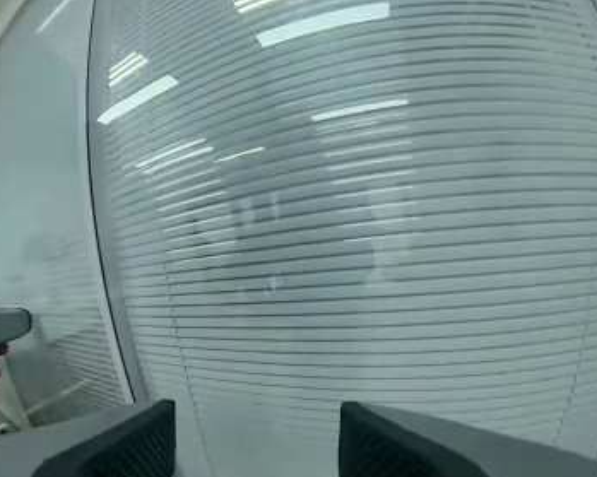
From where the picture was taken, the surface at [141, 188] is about 45 cm away.
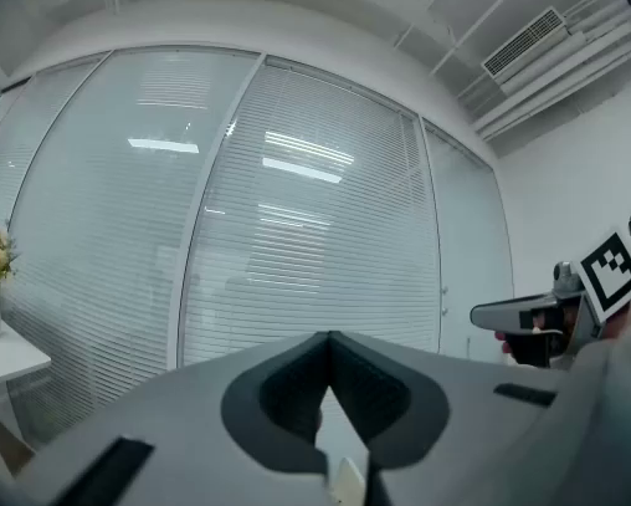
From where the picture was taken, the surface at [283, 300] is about 56 cm away.
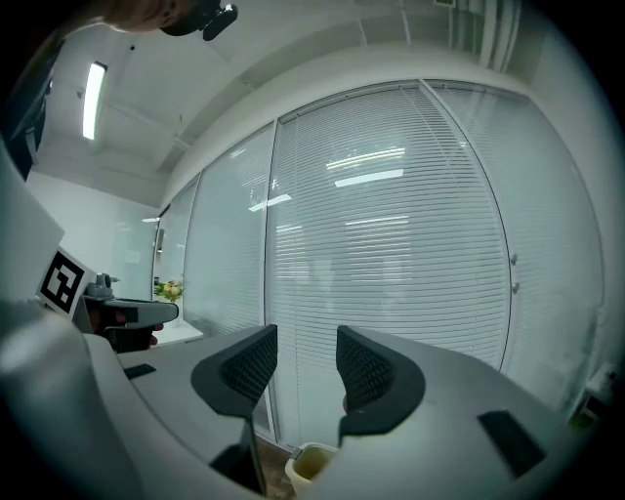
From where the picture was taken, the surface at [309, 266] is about 58 cm away.
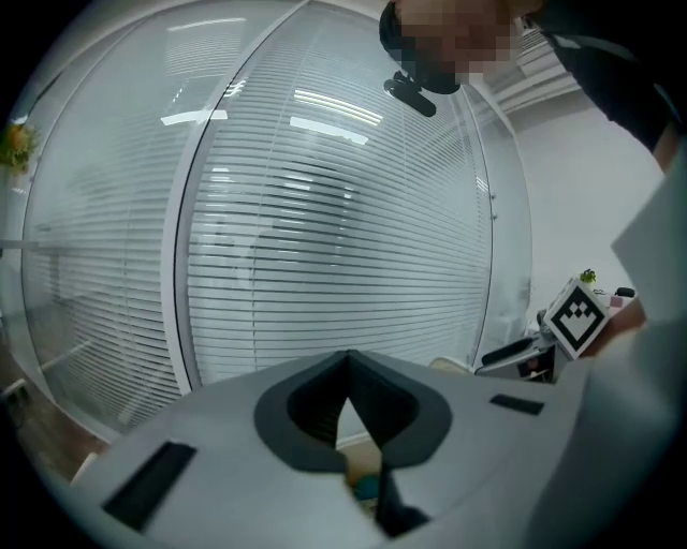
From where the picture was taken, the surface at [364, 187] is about 37 cm away.
